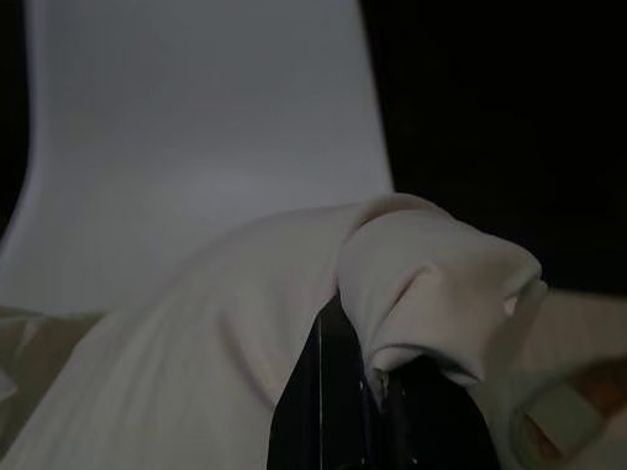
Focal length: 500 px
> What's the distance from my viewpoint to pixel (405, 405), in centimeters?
Around 7.0 cm.
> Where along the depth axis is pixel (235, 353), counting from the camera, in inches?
Around 5.0 in.
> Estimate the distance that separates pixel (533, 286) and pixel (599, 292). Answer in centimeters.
Around 103.9 cm.
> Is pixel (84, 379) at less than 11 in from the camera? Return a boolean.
True
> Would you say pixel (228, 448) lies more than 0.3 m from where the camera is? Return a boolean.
False
